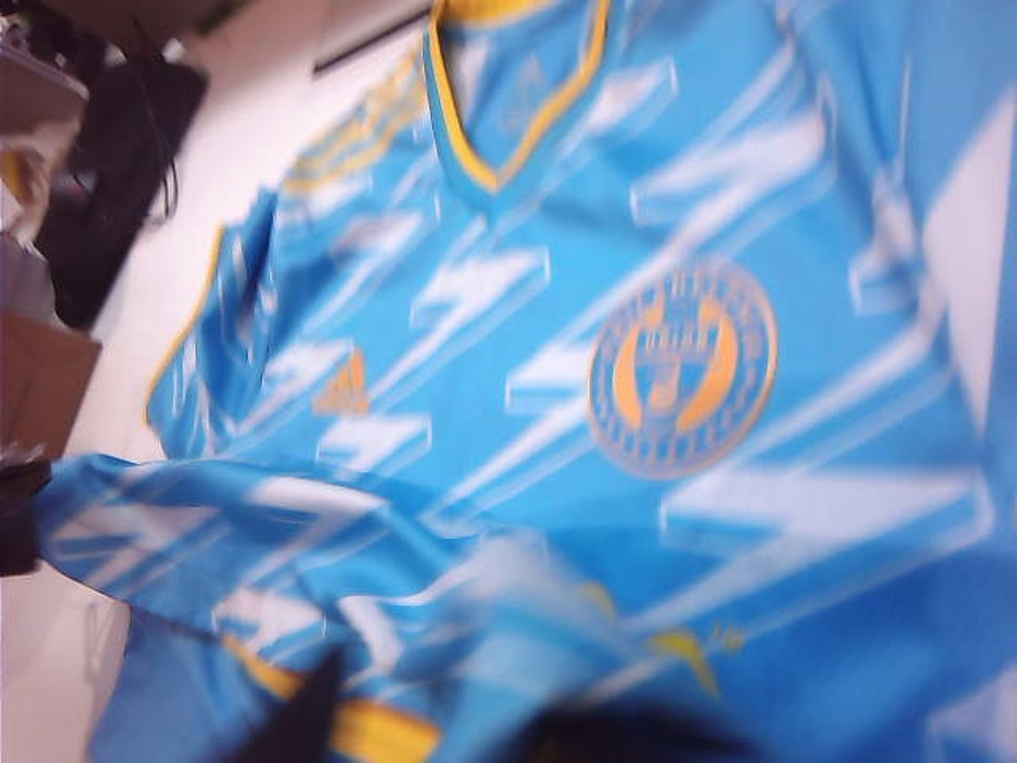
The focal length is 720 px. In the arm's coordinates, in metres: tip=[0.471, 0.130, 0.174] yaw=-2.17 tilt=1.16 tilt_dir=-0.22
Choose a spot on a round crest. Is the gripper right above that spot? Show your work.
Round crest: at (682, 371)
Spot straight below the gripper: (816, 713)
Gap right in the image ≈ -0.024 m
Gap up in the image ≈ 0.103 m
Image right, in the arm's axes = (cos(yaw), sin(yaw)) = (cos(-2.17), sin(-2.17)) = (-0.564, -0.826)
Image up, in the arm's axes = (-sin(yaw), cos(yaw)) = (0.826, -0.564)
Move = gap right × image right + gap up × image up = -0.024 × (-0.564, -0.826) + 0.103 × (0.826, -0.564) = (0.099, -0.038) m
Goal = tip + move = (0.471, 0.130) + (0.099, -0.038) = (0.570, 0.092) m
Length of the move = √(0.099² + (-0.038)²) = 0.106 m
Lined up (within 0.02 m)? 0.106 ≥ 0.02, so no
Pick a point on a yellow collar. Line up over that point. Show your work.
Yellow collar: at (509, 112)
Spot straight below the gripper: (816, 713)
Gap right in the image ≈ -0.102 m
Gap up in the image ≈ 0.270 m
Image right, in the arm's axes = (cos(yaw), sin(yaw)) = (cos(-2.17), sin(-2.17)) = (-0.564, -0.826)
Image up, in the arm's axes = (-sin(yaw), cos(yaw)) = (0.826, -0.564)
Move = gap right × image right + gap up × image up = -0.102 × (-0.564, -0.826) + 0.270 × (0.826, -0.564) = (0.281, -0.068) m
Goal = tip + move = (0.471, 0.130) + (0.281, -0.068) = (0.752, 0.062) m
Length of the move = √(0.281² + (-0.068)²) = 0.289 m
Lined up to begin with (within 0.02 m)? 0.289 ≥ 0.02, so no
